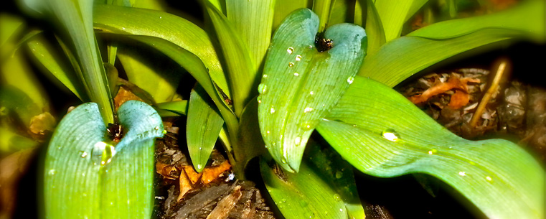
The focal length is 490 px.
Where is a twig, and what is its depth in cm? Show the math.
Position in the image: (488, 92)
Edge pixels: (471, 126), (506, 59)
Span in pixels = sqrt((506 - 471)^2 + (126 - 59)^2) = 76 px
Physical span: about 5.7 cm
Depth = focal length * physical span / span in pixels = 490 * 5.7 / 76 = 36.8 cm
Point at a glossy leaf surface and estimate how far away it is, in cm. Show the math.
Position in the image: (304, 82)
Edge pixels: (273, 156), (333, 26)
Span in pixels = sqrt((333 - 273)^2 + (156 - 26)^2) = 143 px
Physical span: about 6.9 cm
Depth = focal length * physical span / span in pixels = 490 * 6.9 / 143 = 23.6 cm
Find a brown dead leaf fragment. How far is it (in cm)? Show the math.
Position in the image: (448, 87)
Edge pixels: (409, 98), (479, 81)
Span in pixels = sqrt((479 - 409)^2 + (98 - 81)^2) = 72 px
Physical span: about 6.0 cm
Depth = focal length * physical span / span in pixels = 490 * 6.0 / 72 = 40.8 cm
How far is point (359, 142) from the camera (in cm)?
22.6
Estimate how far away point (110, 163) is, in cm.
21.6
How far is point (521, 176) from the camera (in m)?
0.207
